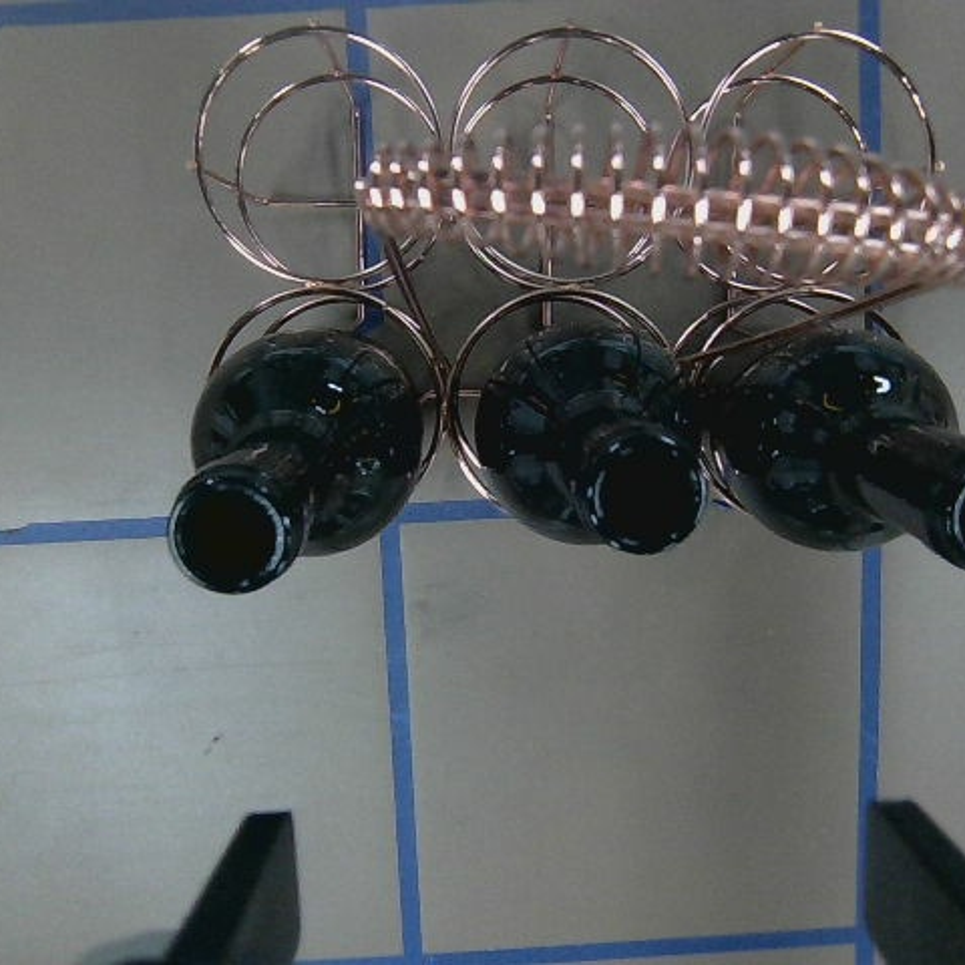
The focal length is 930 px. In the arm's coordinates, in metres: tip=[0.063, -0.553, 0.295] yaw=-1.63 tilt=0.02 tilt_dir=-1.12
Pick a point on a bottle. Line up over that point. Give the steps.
Bottle: at (306, 423)
Where the gripper would land: (520, 551)
Gap right in the image ≈ -0.063 m
Gap up in the image ≈ 0.068 m
Image right, in the arm's axes = (cos(yaw), sin(yaw)) = (cos(-1.63), sin(-1.63)) = (-0.059, -0.998)
Image up, in the arm's axes = (-sin(yaw), cos(yaw)) = (0.998, -0.059)
Move = gap right × image right + gap up × image up = -0.063 × (-0.059, -0.998) + 0.068 × (0.998, -0.059) = (0.072, 0.059) m
Goal = tip + move = (0.063, -0.553) + (0.072, 0.059) = (0.135, -0.494) m
Length of the move = √(0.072² + 0.059²) = 0.093 m
Lined up to begin with (within 0.02 m)? 0.093 ≥ 0.02, so no
